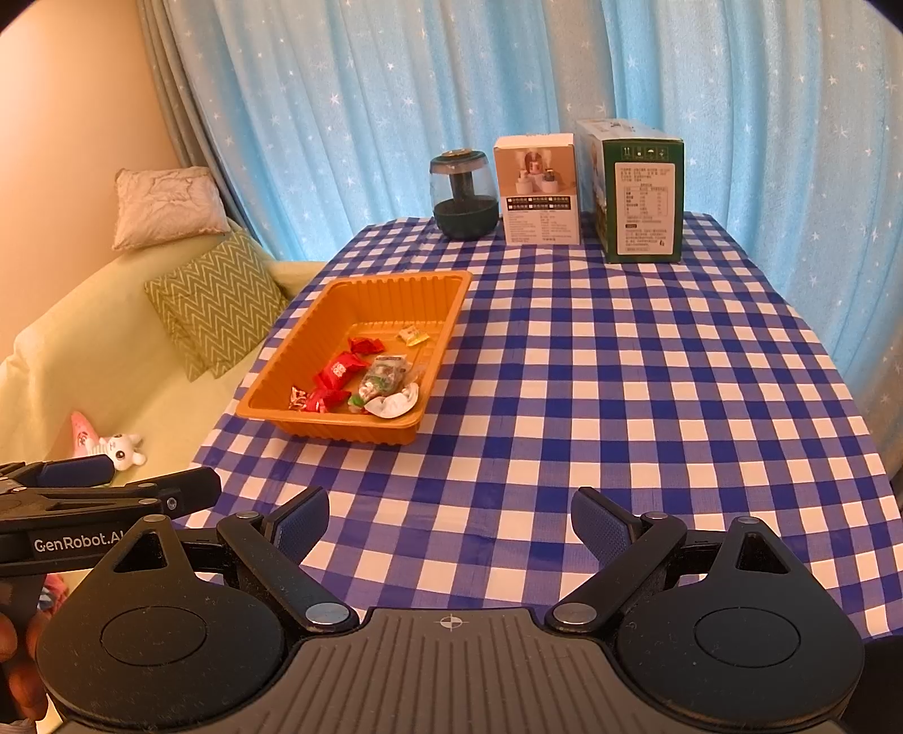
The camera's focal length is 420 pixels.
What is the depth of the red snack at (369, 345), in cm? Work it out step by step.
Real size ≈ 4.6 cm
Edge pixels: (349, 345), (383, 345)
Size in pixels = 383 - 349 = 34 px
Depth = focal length * real size / size in pixels = 420 * 4.6 / 34 = 56.8 cm
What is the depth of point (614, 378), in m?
0.444
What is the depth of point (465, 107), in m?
0.835
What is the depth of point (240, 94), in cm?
107.1
